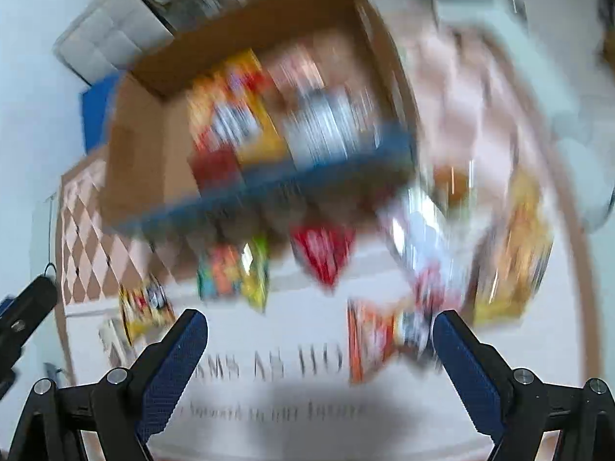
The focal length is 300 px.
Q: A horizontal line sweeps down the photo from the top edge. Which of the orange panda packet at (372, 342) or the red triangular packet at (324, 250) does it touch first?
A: the red triangular packet
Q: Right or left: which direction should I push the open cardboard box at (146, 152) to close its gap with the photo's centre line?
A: right
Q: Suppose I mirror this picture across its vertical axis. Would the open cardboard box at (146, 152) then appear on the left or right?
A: right
